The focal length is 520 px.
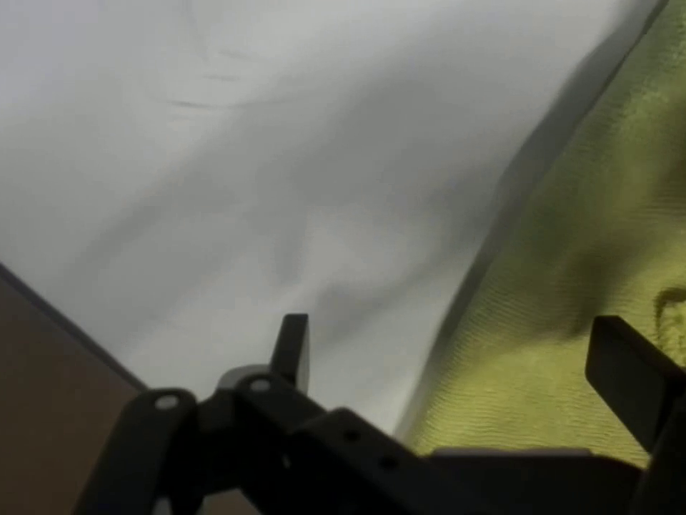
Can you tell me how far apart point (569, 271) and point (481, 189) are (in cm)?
4.1

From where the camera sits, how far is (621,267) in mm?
172

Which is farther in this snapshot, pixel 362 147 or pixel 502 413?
pixel 502 413

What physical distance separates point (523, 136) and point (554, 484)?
4.31 inches

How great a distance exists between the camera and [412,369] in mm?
194

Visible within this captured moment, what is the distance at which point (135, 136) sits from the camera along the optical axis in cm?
17.5

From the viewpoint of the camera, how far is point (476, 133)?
0.164m

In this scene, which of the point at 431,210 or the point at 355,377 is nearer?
the point at 431,210

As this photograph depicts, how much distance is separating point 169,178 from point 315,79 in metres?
0.060

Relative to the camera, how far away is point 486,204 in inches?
6.74

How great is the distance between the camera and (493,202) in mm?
171

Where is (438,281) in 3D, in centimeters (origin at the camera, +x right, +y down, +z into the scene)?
(3.3, 0.8, 18.2)

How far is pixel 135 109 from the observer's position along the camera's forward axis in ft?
0.564

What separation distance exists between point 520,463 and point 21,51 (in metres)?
0.185

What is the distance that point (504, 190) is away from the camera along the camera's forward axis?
16.9cm

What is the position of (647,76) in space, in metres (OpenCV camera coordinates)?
(0.089, -0.053, 0.153)

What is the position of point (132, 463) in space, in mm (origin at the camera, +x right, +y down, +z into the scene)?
(-36, 35, 90)

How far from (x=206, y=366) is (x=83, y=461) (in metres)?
0.050

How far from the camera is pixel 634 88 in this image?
15.5 centimetres

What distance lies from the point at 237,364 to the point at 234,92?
0.099m

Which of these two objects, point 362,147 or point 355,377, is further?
point 355,377
